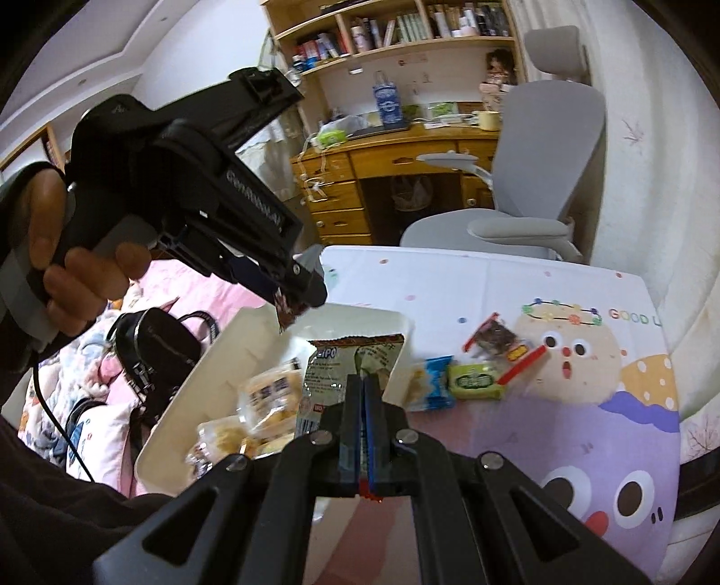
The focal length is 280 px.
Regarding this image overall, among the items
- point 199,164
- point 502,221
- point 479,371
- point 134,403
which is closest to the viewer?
point 199,164

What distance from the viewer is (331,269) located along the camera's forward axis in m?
0.535

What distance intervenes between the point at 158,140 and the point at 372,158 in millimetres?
1222

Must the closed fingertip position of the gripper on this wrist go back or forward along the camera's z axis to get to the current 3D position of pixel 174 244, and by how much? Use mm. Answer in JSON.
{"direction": "forward", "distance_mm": 20}

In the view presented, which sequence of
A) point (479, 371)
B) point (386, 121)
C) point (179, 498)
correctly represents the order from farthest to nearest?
point (386, 121) > point (479, 371) > point (179, 498)

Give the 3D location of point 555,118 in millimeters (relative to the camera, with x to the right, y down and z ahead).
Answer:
(494, -487, 437)

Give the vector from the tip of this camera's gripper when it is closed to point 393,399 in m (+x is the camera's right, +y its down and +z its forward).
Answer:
(0.030, 0.049, 0.126)

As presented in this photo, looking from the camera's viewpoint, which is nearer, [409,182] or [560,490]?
[560,490]

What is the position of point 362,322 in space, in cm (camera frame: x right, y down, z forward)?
(0.1, 1.5, 32.2)

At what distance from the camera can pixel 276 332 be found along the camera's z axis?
1.395 ft

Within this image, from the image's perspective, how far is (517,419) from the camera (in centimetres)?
24.8

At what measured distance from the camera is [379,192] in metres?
1.451

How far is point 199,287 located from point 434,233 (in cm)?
88.6

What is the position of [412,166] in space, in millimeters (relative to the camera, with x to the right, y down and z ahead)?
(225, -626, 1078)

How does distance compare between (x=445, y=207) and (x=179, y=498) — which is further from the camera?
(x=445, y=207)

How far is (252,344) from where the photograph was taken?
392mm

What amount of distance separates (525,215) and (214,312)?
98.8cm

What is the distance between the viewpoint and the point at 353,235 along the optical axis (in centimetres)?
148.8

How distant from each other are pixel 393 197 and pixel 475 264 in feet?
4.178

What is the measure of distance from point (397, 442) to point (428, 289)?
0.370 meters

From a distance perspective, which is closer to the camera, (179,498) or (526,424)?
(179,498)

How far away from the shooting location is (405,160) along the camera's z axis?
1069mm

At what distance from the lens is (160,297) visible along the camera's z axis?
1.016 m

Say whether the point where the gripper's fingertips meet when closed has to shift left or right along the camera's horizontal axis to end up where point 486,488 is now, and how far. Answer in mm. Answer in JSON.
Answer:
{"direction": "right", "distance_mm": 31}

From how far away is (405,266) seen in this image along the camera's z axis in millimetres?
480

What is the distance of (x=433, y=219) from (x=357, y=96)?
1073 millimetres

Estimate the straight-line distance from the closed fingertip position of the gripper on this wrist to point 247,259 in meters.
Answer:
0.125
